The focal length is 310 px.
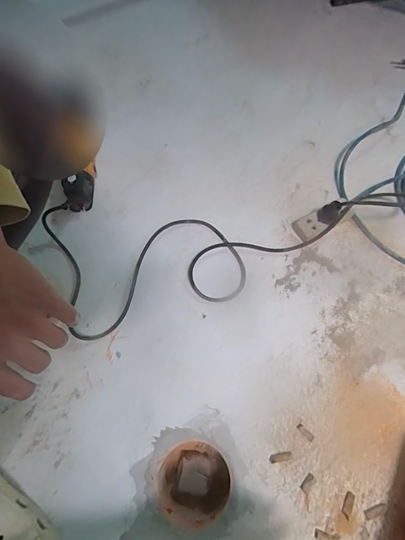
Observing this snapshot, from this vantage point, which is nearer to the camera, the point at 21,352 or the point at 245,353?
the point at 21,352

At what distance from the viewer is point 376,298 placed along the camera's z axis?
1.748ft

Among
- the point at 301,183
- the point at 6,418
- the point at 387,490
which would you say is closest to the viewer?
the point at 387,490

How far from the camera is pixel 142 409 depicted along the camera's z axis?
1.560 feet

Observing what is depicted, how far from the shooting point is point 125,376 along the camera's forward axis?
49.5 centimetres

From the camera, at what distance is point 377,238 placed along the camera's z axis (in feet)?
1.915

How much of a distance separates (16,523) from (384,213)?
761 millimetres

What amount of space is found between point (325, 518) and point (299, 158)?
63.8 centimetres

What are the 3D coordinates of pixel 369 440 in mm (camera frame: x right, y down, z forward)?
(242, 246, 445)

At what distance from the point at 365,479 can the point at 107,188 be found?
0.672m

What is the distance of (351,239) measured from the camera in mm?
580

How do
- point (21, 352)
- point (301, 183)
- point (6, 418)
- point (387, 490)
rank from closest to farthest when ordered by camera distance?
point (21, 352)
point (387, 490)
point (6, 418)
point (301, 183)

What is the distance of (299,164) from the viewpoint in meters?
0.670

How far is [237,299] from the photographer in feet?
1.755

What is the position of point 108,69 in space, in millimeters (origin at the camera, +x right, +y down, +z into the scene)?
(-250, -537, 821)

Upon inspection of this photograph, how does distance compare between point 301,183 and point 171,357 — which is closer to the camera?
point 171,357

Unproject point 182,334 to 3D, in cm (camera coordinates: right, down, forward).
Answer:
(-3.4, 11.0, 52.0)

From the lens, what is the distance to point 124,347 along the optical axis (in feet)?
1.679

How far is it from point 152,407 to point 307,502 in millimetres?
251

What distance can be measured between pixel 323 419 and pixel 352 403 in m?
0.052

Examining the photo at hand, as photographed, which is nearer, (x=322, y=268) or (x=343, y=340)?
(x=343, y=340)

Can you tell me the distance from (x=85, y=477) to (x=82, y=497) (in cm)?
2.3

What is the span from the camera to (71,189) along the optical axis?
58.7cm
